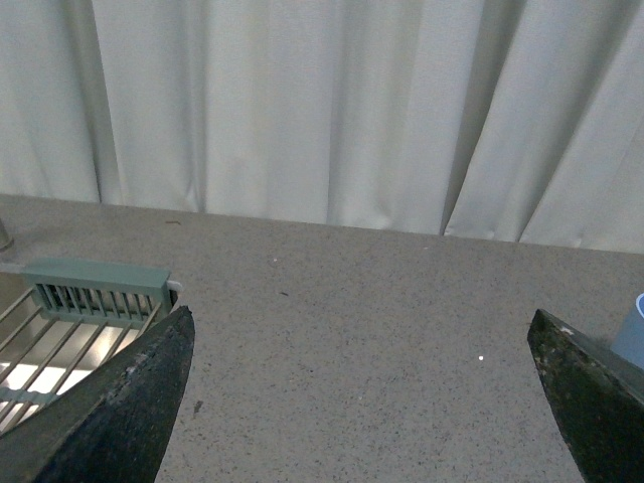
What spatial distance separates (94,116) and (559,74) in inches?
26.08

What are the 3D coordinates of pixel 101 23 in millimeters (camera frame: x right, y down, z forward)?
(-282, -286, 509)

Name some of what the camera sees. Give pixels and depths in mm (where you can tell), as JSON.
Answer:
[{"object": "grey-green wire rack", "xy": [70, 313]}, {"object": "cup", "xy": [633, 333], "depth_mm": 380}]

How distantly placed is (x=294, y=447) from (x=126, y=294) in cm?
28.1

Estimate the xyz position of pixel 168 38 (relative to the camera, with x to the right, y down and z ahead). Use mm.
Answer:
(-203, -278, 530)

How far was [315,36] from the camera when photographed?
50.5 centimetres

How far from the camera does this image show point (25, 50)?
0.54 meters

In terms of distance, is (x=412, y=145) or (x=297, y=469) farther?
(x=412, y=145)

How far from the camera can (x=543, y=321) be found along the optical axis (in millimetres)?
94

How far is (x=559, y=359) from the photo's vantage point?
0.09 metres

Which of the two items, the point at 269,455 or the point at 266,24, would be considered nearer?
the point at 269,455

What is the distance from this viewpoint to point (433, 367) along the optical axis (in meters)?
0.43

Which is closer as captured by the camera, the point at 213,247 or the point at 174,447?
the point at 174,447

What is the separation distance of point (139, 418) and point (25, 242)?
633 millimetres

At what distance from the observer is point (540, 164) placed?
0.59 metres

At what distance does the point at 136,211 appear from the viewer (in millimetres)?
656

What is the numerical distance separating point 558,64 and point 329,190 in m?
0.35

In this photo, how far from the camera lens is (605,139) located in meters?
0.54
